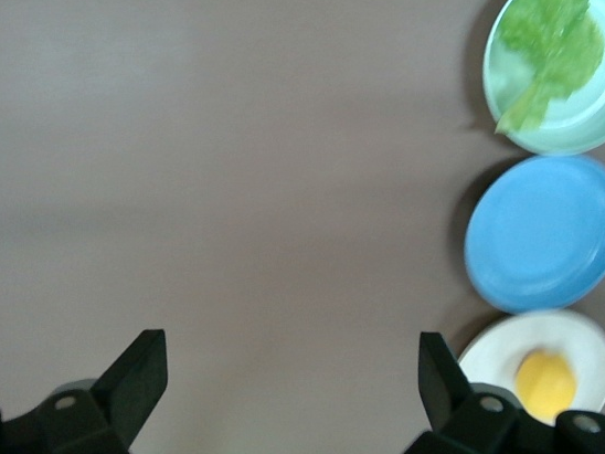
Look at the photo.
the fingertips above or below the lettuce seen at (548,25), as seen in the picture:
below
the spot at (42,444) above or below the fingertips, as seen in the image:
below
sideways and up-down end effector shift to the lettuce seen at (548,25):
9.8 in right, 8.4 in up
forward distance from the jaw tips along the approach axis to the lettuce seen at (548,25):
11.8 in
